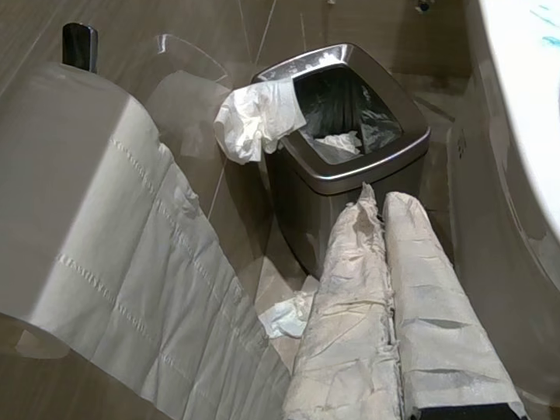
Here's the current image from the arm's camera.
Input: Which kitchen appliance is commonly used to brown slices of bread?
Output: A toaster
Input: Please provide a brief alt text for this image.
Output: A gripper with worn, pale wrapped fingers reaches toward a waste bin with crumpled white tissue hanging over its rim.
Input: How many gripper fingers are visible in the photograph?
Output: Two
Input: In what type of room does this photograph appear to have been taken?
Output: A bathroom
Input: What's the 3D distance the square steel waste bin at pixel x=370, y=168 to the spot at x=287, y=157? Answer in inches. Return JSON.
Output: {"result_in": 4.1}
Input: What's the depth to the square steel waste bin at pixel x=370, y=168? Answer in inches. Return JSON.
Output: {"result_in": 23.6}
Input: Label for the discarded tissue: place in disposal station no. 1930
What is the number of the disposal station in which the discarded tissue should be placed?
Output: No. 1930
